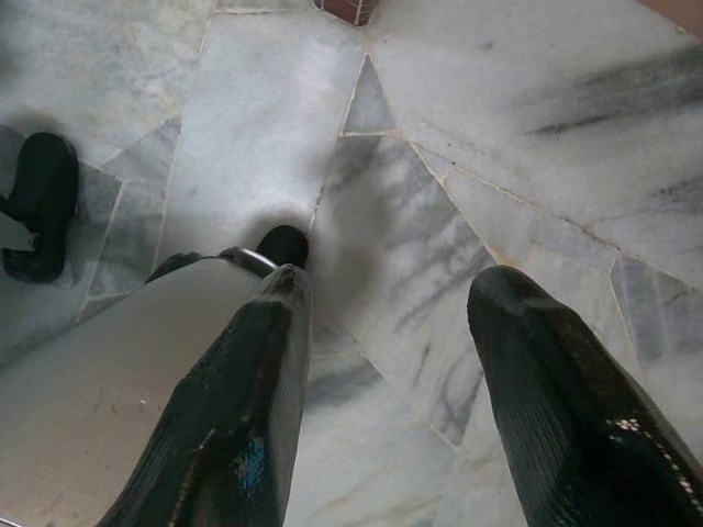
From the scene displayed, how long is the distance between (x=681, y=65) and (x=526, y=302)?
0.76m

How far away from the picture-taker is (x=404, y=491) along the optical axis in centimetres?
69.1

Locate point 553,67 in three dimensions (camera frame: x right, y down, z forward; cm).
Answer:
(28.3, -26.6, 62.3)

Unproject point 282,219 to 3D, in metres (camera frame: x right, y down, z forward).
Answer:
(-0.096, -0.055, 0.633)

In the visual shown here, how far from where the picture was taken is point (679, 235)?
26.35 inches

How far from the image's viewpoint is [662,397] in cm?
70.6

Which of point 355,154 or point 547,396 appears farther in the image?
point 355,154

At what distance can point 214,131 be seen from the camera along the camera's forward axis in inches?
24.10

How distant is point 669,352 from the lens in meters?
0.70

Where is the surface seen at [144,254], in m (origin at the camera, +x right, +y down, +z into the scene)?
(-0.289, -0.006, 0.629)

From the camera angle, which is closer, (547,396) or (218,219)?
(547,396)

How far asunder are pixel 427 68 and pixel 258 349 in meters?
0.63

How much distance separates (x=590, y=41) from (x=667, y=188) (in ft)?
0.80

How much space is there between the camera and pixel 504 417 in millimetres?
83

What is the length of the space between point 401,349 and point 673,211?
17.88 inches

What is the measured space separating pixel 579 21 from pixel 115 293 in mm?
749

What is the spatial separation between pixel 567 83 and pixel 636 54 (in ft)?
0.34

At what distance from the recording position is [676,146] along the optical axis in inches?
25.55

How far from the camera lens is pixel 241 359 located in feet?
0.21

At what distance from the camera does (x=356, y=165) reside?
2.069ft

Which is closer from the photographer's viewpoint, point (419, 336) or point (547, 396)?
point (547, 396)
